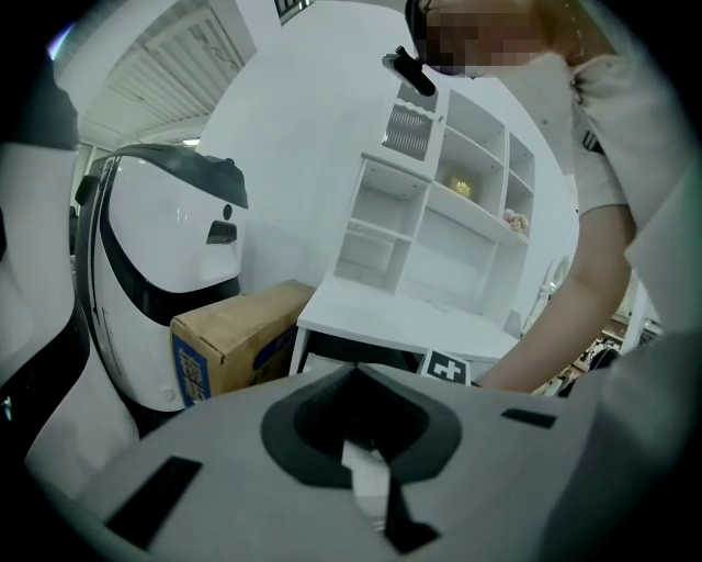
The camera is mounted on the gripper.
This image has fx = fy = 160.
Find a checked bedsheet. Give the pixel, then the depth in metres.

There isn't a checked bedsheet in this view.

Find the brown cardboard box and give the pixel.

(237, 340)

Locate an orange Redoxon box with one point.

I'd need a view that shows the orange Redoxon box, and this one doesn't.

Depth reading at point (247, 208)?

0.591 m

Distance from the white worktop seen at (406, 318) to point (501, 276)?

0.825 m

